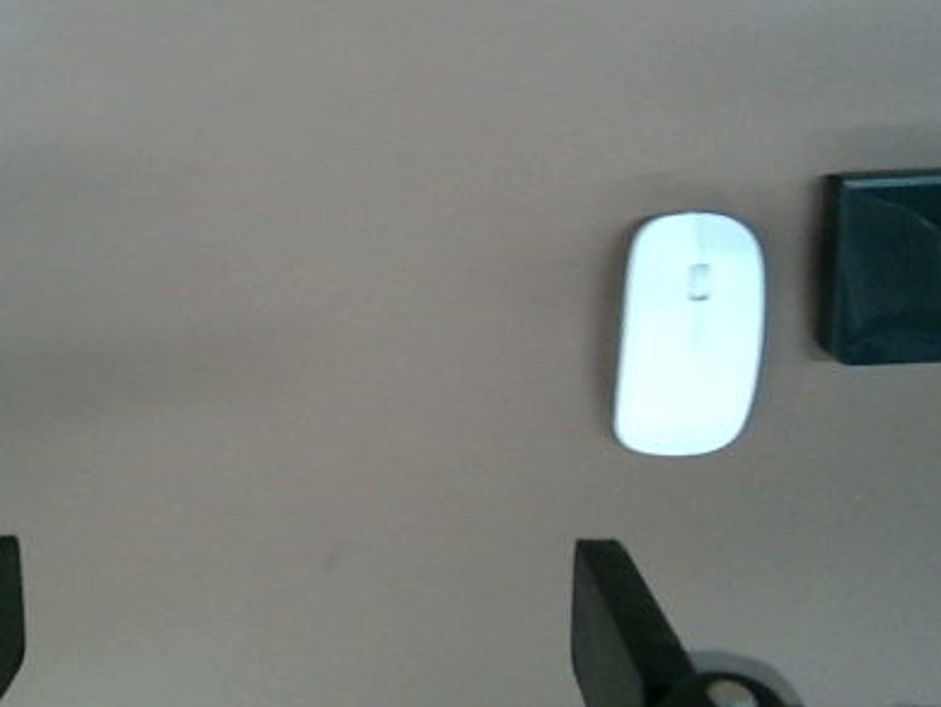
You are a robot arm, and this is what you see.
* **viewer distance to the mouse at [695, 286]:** 40 cm
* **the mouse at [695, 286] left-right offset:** Right 15 cm
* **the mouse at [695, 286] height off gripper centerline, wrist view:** Up 2 cm
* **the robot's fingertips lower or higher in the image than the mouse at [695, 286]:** Lower
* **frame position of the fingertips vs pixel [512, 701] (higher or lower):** Higher
